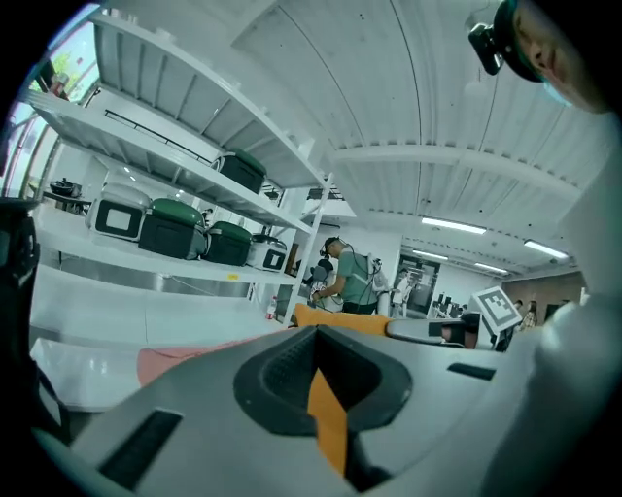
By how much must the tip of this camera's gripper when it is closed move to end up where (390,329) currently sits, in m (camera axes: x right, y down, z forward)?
(0.098, 0.057, 0.064)

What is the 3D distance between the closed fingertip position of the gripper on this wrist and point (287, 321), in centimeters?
118.6

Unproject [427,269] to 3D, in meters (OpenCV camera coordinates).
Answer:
(4.303, 0.742, 4.712)

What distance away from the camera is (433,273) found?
4.588m

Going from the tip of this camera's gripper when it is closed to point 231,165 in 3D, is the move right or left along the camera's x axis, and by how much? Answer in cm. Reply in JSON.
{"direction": "left", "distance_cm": 43.6}

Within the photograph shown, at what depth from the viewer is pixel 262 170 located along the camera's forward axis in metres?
0.809

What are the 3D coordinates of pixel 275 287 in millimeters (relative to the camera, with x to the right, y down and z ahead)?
(-410, 417, 1550)

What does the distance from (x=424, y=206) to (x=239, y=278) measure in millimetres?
3287

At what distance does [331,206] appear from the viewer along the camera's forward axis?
4.114m

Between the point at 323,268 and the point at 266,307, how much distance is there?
2849 millimetres

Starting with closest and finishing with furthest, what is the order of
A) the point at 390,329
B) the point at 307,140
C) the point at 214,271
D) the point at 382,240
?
the point at 390,329 < the point at 214,271 < the point at 307,140 < the point at 382,240

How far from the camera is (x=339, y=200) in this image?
4025 mm

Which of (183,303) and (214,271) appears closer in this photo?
(214,271)

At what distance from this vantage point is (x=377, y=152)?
1.589m

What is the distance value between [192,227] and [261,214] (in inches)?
21.90

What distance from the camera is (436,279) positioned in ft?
14.829

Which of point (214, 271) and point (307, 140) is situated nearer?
point (214, 271)

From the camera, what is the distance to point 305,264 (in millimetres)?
1194

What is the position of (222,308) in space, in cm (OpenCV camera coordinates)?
(-73.1, 47.2, 102.7)

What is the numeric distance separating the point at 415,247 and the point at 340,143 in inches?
167.21

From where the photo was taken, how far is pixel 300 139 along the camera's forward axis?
1.609 metres

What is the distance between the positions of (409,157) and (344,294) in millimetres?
1744

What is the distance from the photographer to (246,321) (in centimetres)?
96.8

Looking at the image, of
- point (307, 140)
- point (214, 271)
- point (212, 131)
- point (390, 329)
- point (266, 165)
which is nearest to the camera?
point (390, 329)

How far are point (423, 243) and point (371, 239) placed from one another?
188.6 cm

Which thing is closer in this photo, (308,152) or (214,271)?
(214,271)

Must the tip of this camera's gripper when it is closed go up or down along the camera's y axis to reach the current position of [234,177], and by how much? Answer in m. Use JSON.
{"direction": "up", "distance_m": 0.444}
